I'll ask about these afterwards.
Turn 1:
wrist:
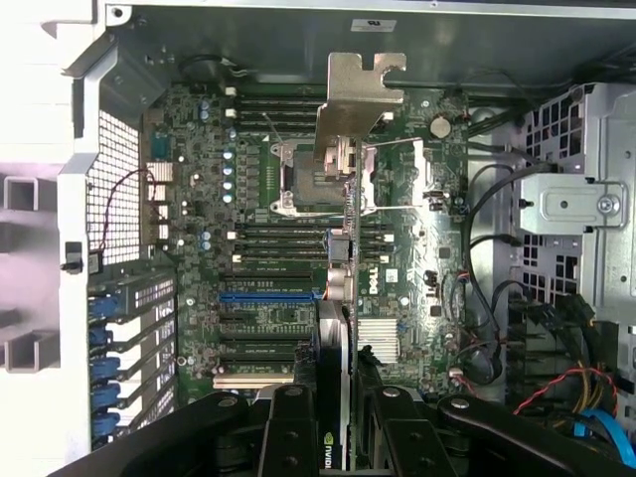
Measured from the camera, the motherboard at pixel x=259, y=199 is 379 mm away.
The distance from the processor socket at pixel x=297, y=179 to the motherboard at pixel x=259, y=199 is 41 mm.
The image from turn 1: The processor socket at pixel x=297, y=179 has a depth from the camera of 378 mm.
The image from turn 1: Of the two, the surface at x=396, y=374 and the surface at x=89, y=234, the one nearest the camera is the surface at x=89, y=234.
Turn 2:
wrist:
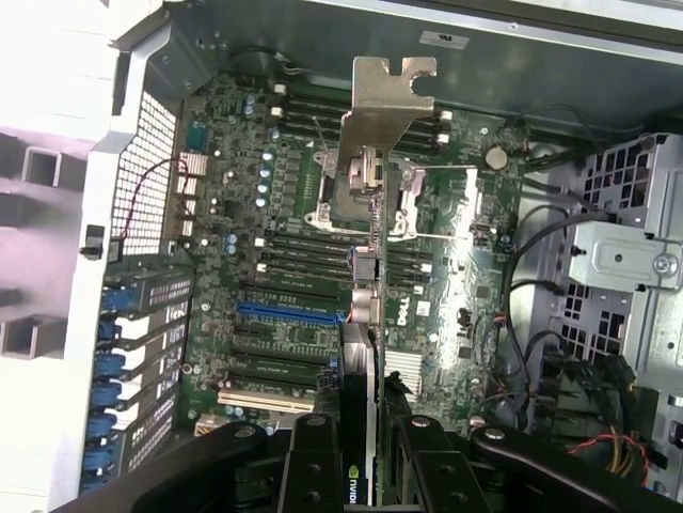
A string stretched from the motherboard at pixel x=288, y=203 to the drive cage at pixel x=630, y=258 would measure 275 mm.
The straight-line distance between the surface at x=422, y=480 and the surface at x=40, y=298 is 430 mm.
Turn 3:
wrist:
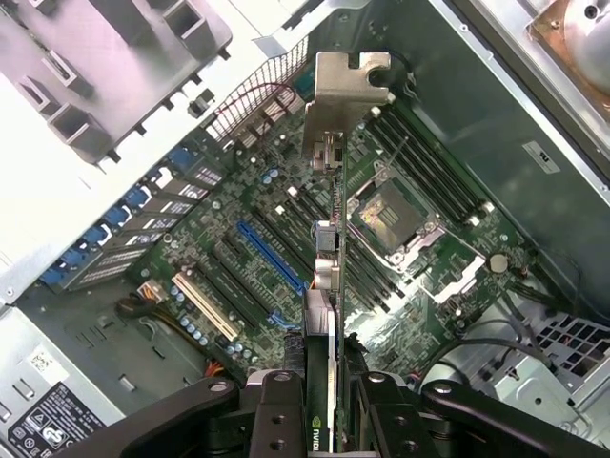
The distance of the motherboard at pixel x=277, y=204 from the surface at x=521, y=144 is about 218 mm.
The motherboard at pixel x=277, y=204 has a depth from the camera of 380 mm.
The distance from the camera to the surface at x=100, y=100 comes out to 389 mm.
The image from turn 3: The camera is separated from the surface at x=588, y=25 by 392 mm.
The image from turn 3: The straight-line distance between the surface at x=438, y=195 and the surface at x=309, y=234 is 139 mm.
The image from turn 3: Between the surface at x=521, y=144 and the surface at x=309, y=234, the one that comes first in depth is the surface at x=521, y=144.
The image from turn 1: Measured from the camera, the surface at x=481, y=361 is 386 mm away.
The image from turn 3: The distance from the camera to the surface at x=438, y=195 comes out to 384 mm.
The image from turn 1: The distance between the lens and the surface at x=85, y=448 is 235 mm.
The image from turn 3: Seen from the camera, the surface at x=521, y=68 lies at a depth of 235 mm.
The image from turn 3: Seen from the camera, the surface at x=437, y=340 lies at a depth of 391 mm.
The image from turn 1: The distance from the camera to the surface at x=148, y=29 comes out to 263 mm.
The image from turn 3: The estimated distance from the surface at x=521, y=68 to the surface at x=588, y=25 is 253 mm.
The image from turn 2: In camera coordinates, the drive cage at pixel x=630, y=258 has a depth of 308 mm.
